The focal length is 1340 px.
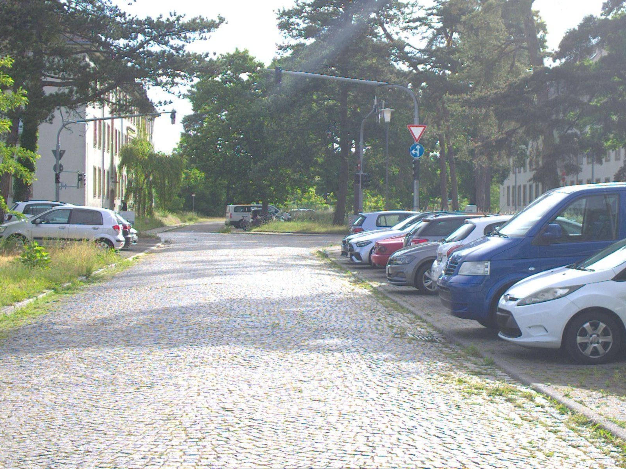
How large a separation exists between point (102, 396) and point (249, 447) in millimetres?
2677

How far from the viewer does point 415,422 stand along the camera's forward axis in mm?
9858

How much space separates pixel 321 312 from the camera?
1961cm

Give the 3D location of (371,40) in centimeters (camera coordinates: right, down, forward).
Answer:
(346, -1145, 7939)

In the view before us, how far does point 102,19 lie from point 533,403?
47.8 m

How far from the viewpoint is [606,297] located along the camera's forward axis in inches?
551

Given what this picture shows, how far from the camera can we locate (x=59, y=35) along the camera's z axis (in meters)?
60.6

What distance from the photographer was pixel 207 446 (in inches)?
336

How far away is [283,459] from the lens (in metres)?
8.20

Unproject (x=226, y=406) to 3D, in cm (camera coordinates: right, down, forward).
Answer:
(-66, 130, 1018)

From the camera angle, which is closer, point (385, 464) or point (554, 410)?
point (385, 464)

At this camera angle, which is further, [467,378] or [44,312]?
[44,312]

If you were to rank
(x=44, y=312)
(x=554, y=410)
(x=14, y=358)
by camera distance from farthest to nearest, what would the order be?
(x=44, y=312)
(x=14, y=358)
(x=554, y=410)

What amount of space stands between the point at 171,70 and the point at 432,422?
4996 cm

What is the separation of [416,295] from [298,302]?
3.76 m

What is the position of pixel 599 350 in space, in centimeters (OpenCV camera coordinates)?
(299, 120, 1398)

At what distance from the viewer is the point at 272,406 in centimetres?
1034

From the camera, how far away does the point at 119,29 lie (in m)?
57.6

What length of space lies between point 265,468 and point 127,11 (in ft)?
189

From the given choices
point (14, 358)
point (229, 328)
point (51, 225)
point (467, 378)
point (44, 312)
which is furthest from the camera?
point (51, 225)

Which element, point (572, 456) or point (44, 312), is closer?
point (572, 456)

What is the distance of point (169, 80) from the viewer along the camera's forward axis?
56847 millimetres

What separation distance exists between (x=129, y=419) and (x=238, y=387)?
6.74ft
